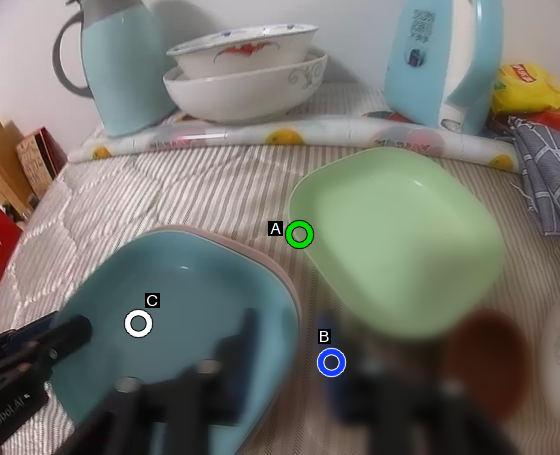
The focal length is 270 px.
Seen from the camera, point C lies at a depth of 15.4cm.
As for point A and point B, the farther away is point A.
